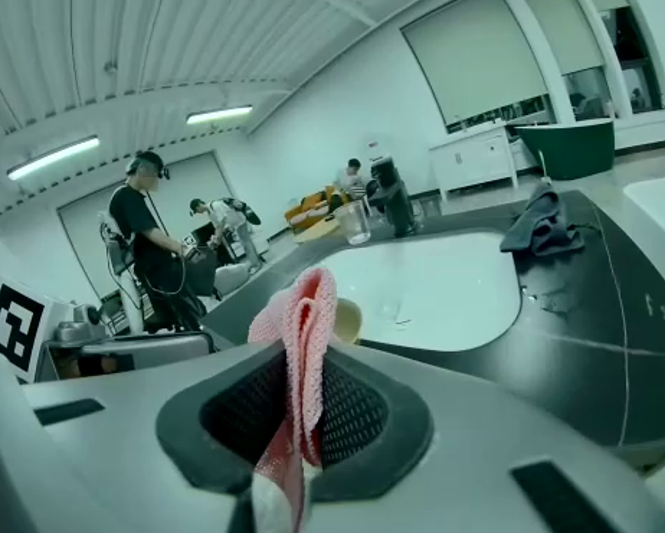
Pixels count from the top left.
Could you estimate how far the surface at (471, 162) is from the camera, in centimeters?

Approximately 233.5 cm

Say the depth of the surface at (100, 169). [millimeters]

Approximately 2312 mm

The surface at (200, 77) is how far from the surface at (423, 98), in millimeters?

Approximately 3184 mm

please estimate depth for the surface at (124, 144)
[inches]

Approximately 88.5 in

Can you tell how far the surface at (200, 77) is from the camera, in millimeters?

Approximately 1848 mm

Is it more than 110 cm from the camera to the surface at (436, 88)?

Yes

